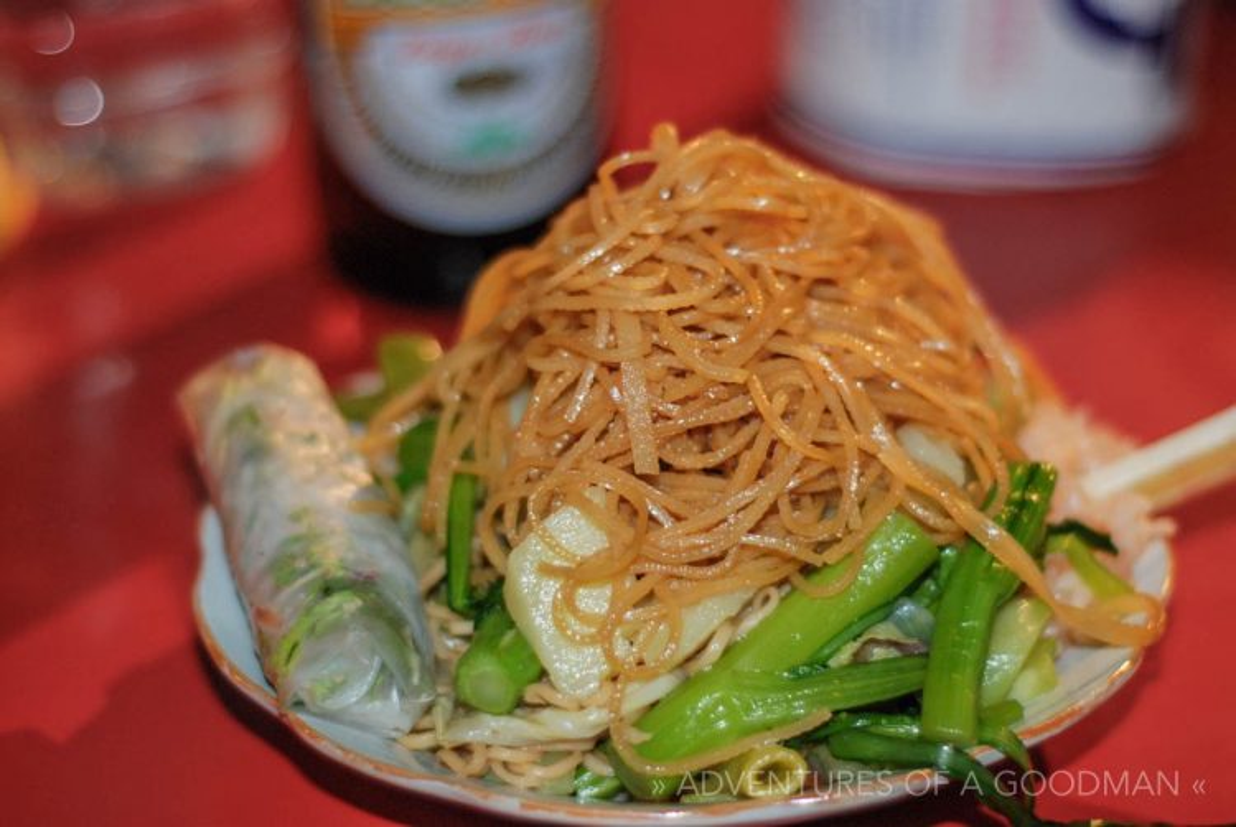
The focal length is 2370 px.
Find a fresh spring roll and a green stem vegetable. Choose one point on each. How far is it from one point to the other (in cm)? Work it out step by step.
Fresh spring roll: at (309, 542), depth ≈ 49.2 cm
Green stem vegetable: at (758, 712), depth ≈ 45.7 cm
Gap across the image ≈ 9.6 cm
Depth gap = 49.2 − 45.7 = 3.5 cm
Total distance = √(gap across the image² + depth gap²) = √(9.6² + 3.5²) = 10.2 cm
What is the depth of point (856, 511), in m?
0.471
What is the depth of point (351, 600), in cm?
47.2
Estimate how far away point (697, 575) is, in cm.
47.0
